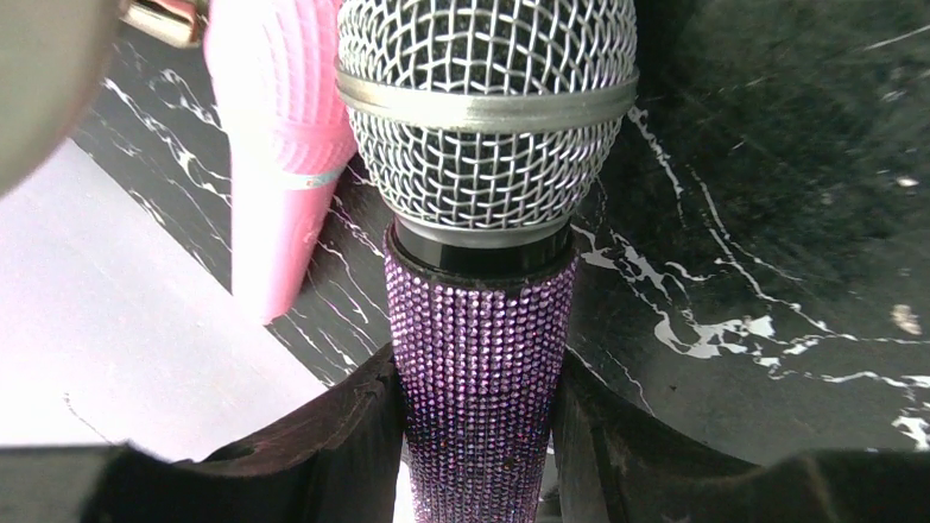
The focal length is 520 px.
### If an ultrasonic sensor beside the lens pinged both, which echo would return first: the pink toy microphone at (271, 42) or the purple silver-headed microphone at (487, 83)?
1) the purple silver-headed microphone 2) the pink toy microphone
1)

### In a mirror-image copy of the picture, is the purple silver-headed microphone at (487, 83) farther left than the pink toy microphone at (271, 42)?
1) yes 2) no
1)

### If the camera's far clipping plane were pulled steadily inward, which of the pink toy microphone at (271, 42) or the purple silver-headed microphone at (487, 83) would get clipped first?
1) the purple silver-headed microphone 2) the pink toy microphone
2)

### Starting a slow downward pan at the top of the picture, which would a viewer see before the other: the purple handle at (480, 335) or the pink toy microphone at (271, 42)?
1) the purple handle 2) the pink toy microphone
2)

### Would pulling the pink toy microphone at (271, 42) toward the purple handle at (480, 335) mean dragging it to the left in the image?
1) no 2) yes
1)

